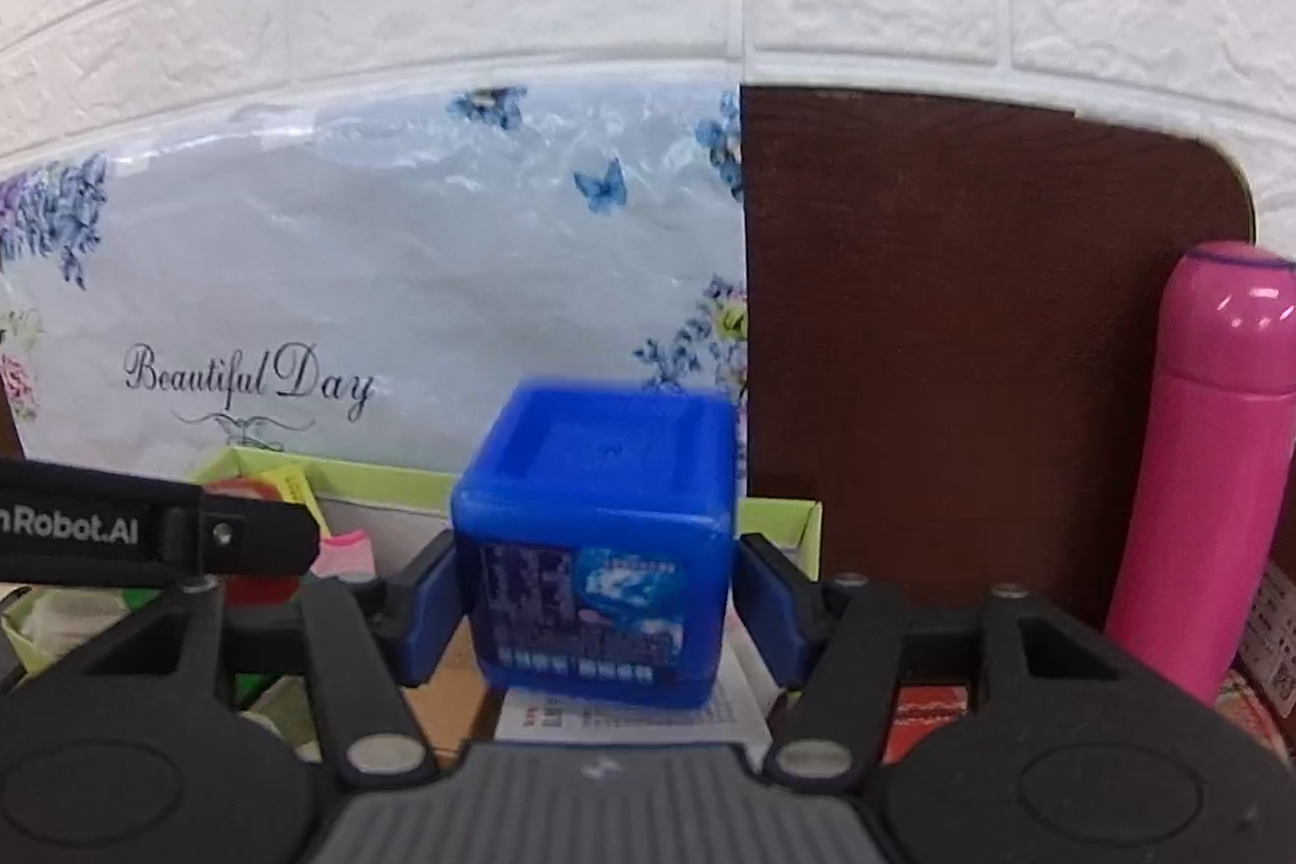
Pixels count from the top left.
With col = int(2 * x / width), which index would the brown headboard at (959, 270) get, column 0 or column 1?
column 1

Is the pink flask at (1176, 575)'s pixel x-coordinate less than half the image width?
no

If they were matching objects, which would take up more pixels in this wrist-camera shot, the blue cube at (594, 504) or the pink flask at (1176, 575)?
the blue cube

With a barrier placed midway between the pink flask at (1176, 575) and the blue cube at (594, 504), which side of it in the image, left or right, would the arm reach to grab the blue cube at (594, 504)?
left

